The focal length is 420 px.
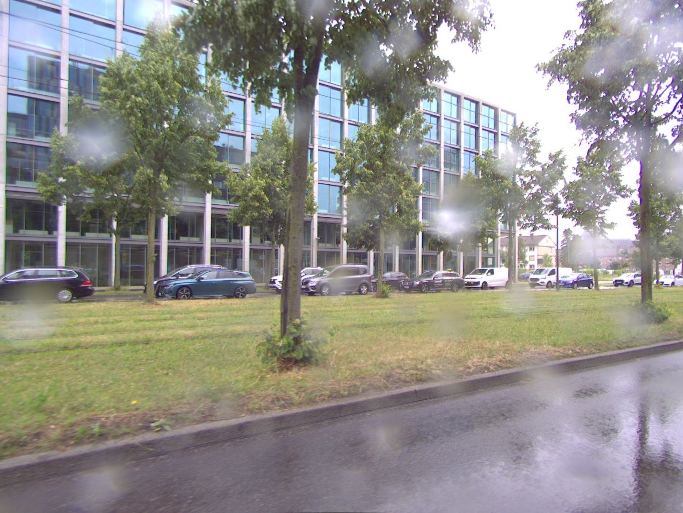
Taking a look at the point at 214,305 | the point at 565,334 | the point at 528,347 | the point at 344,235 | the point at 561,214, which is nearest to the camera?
the point at 528,347

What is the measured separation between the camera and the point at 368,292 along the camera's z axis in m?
21.0

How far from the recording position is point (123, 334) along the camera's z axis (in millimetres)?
8257

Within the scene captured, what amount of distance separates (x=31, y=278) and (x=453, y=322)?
53.9ft

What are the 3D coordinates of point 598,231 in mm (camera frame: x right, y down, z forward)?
(19059, -1778, 31319)

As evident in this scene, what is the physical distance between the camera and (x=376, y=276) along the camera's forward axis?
2013cm

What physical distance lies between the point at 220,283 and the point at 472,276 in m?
23.4

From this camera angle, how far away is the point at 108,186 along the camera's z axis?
25.0 meters

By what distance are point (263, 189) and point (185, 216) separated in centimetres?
2304

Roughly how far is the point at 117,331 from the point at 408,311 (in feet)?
26.5

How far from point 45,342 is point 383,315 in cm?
751

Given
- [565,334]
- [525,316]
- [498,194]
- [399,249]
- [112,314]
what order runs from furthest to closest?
[399,249] → [498,194] → [525,316] → [112,314] → [565,334]

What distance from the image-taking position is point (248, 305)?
570 inches

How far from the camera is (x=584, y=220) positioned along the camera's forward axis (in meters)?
31.1

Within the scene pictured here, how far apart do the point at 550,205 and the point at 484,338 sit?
28950 millimetres

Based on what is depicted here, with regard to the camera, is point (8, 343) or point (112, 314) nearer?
point (8, 343)

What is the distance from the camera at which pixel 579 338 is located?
24.7ft

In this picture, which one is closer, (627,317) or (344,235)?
(627,317)

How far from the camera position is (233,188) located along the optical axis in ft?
99.4

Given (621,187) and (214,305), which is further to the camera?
(621,187)

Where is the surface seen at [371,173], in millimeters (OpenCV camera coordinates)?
(1553, -4157, 21934)

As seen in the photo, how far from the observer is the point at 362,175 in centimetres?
1945

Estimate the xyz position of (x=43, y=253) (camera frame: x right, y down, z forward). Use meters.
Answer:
(-23.95, -0.24, 33.63)
